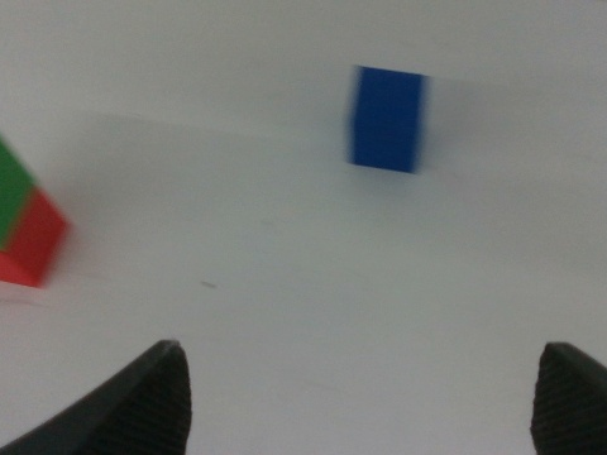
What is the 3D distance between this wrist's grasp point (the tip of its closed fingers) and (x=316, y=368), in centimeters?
23.8

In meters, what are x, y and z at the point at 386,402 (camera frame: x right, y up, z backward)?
(0.049, -0.104, -0.338)

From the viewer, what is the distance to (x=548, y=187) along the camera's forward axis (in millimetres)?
416

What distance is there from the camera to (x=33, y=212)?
36.3cm

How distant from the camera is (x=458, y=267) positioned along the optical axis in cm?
38.3

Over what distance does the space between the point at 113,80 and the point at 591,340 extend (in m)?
0.408

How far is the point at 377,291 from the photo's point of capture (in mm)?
376

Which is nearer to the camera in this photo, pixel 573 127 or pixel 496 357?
pixel 496 357

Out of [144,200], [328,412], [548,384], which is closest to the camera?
[548,384]

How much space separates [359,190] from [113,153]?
0.618ft

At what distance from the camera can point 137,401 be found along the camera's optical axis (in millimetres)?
93

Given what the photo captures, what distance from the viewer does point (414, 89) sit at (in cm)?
40.1

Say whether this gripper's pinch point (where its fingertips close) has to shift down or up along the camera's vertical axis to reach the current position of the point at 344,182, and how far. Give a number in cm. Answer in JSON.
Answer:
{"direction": "up", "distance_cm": 6.6}

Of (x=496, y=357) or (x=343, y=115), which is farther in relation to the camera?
(x=343, y=115)

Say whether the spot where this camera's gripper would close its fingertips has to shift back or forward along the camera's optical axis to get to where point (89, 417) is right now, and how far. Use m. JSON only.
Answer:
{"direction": "back", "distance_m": 0.033}

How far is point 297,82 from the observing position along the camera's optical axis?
1.567 ft

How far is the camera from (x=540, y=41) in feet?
1.635

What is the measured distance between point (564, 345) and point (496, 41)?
447 mm

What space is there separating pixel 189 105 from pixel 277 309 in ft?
0.634

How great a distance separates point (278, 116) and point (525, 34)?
23.6cm

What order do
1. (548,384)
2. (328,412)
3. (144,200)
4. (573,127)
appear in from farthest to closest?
1. (573,127)
2. (144,200)
3. (328,412)
4. (548,384)

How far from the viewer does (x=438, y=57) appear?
0.490 meters

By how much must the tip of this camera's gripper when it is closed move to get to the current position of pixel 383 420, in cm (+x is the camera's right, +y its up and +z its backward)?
(3.5, -8.0, -21.5)

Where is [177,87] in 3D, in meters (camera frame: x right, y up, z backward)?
(-0.103, 0.115, -0.476)

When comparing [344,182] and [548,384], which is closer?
[548,384]

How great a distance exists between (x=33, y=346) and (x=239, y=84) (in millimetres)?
252

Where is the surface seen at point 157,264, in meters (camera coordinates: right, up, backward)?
(-0.098, -0.025, -0.390)
